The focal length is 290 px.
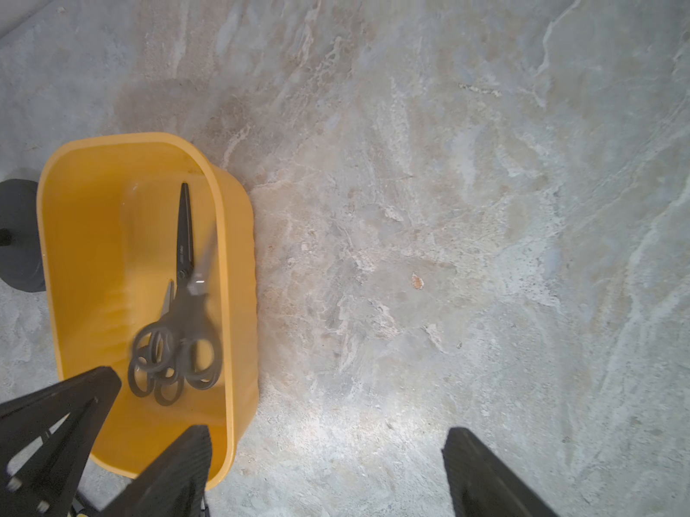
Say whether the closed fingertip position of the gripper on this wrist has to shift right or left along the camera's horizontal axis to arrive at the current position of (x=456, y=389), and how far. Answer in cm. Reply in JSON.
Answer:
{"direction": "right", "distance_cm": 9.2}

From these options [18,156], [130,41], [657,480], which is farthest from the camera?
[18,156]

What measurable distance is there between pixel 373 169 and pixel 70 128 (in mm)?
308

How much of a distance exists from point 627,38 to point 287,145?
0.222 m

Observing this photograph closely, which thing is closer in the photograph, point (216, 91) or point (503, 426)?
point (503, 426)

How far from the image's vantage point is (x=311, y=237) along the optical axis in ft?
0.793

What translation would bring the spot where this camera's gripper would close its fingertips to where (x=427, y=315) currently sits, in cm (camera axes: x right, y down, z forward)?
(6.9, -1.3, 13.7)

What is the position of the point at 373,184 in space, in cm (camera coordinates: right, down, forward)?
(2.1, -5.2, 22.8)

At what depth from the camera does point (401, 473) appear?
0.244 metres

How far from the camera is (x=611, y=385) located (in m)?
0.209

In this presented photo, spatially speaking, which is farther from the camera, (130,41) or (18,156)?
(18,156)

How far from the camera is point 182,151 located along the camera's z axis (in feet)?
0.654

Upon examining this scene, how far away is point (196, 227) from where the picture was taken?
0.259m

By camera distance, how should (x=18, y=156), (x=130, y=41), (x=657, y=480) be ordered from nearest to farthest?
(x=657, y=480) → (x=130, y=41) → (x=18, y=156)

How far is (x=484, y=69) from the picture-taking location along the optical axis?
8.15 inches

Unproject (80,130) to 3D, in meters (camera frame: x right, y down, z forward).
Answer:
(-0.264, -0.119, 0.278)

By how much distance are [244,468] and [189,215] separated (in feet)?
0.779

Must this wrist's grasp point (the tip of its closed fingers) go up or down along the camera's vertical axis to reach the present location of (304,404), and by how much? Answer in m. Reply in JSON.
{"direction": "down", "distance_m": 0.069}

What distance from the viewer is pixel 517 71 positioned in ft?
0.668

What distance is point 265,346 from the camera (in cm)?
25.9

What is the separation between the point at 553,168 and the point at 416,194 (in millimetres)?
87

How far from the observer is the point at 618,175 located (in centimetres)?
19.8

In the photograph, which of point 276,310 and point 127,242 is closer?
point 276,310

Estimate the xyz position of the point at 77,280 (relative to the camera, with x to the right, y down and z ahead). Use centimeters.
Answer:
(-23.2, 1.8, 23.5)

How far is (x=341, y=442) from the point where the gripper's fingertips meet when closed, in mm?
188

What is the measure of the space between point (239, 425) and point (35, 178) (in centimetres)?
33.7

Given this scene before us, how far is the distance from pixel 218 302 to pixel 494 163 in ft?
0.810
